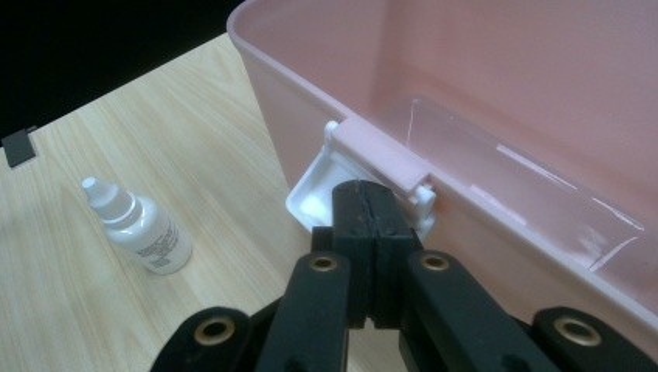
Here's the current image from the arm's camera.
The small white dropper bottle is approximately 1.2 inches in width.
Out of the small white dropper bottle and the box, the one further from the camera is the box.
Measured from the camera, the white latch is 4.2 inches away.
